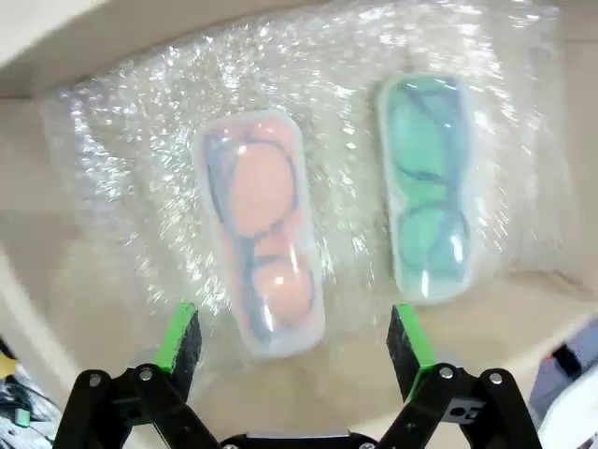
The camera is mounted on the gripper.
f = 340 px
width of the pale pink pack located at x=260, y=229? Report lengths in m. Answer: 0.066 m.
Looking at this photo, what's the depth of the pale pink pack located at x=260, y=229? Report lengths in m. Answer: 0.223 m.
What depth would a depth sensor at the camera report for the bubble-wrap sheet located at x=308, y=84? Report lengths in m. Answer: 0.191 m.
